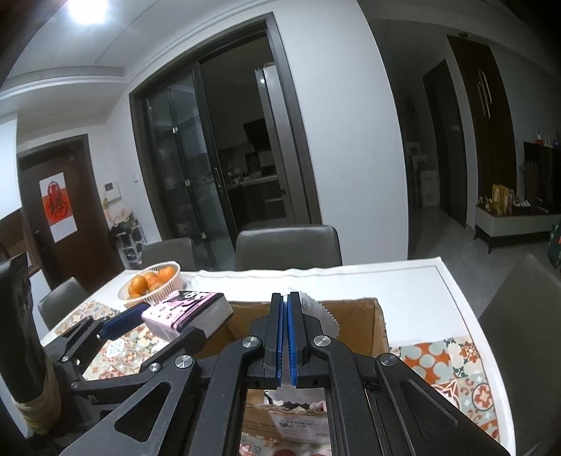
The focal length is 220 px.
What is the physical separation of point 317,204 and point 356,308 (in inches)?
47.60

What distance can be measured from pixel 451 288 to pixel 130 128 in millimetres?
2537

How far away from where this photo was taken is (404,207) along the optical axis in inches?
48.41

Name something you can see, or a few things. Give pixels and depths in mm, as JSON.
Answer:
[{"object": "box", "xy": [354, 316], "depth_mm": 253}, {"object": "pink pack", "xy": [186, 312], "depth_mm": 144}]

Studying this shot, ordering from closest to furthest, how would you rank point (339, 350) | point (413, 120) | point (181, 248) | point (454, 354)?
point (339, 350) → point (454, 354) → point (181, 248) → point (413, 120)

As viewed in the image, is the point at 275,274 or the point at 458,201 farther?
the point at 458,201

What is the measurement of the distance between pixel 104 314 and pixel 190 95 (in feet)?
5.599

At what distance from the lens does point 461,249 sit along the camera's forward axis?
5.397ft

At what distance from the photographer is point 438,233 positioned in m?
2.069

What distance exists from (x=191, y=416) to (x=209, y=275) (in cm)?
72.3

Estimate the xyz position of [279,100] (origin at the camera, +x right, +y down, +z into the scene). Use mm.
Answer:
(-32, -1003, 1299)

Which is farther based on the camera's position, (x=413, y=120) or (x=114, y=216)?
(x=413, y=120)

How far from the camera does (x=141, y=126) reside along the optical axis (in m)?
1.542

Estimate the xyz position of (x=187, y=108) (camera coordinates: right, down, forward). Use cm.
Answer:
(-81.5, -112.6, 143.8)

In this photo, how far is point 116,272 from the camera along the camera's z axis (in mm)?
1839

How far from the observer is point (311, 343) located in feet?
0.263

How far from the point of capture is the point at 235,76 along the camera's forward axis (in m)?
2.090

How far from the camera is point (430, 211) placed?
270.6cm
